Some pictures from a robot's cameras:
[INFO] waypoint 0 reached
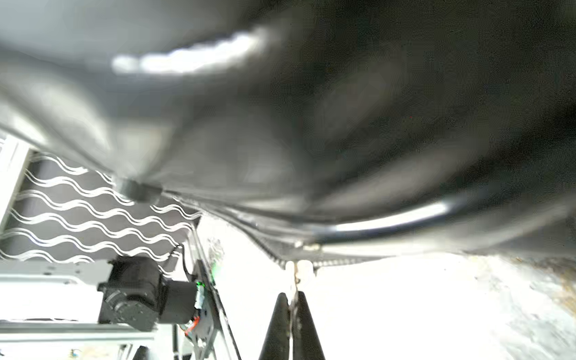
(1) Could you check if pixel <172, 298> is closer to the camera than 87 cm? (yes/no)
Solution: Yes
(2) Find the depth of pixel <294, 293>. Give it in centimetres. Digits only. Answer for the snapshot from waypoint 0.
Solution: 8.7
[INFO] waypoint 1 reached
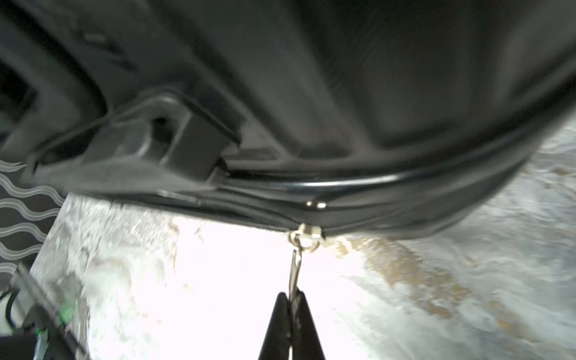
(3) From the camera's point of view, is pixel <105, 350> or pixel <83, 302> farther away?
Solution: pixel <83, 302>
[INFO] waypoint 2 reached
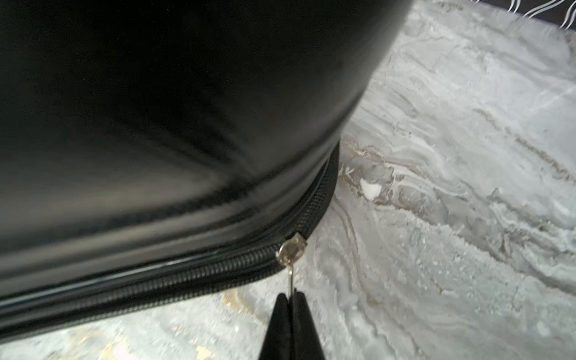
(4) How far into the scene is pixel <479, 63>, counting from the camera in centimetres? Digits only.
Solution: 28.1
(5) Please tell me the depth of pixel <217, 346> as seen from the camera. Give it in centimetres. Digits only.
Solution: 17.3
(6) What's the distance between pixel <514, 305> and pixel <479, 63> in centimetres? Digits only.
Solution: 25.8
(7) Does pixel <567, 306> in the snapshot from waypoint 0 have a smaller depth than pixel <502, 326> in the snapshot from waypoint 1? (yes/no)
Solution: Yes
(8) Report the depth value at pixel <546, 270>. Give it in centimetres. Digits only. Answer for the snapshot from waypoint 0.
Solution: 9.4
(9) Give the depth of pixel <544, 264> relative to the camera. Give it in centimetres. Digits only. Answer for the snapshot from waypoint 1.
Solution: 12.2
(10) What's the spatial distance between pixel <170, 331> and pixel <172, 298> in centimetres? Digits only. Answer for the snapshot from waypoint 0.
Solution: 8.7
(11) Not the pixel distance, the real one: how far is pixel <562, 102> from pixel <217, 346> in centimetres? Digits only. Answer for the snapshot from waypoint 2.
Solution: 45.1
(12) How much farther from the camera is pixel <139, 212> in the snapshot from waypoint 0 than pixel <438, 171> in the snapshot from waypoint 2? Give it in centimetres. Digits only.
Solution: 40.6
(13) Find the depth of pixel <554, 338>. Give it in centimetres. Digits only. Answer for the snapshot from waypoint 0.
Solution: 8.8
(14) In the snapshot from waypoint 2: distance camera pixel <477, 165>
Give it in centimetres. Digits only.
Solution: 23.4
